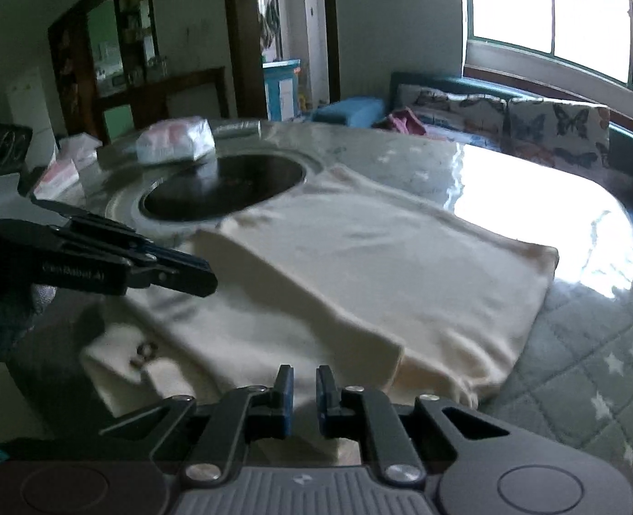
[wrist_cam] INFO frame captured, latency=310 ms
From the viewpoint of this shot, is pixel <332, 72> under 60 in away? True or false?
false

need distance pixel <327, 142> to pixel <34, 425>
The distance of pixel <327, 142> from pixel <34, 425> is about 23 in.

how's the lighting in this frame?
The room is dim, with a bright window at the upper right throwing strong glare on the table.

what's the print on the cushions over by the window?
dark butterflies

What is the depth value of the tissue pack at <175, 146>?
From the viewpoint of this photo, the tissue pack at <175, 146> is 21 in away.

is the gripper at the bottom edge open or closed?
It's slightly open, with a narrow gap between the two fingertips.

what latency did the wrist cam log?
The log shows a latency of 310 ms.

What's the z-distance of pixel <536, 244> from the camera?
Relative to the camera, pixel <536, 244> sits at a depth of 11 in.

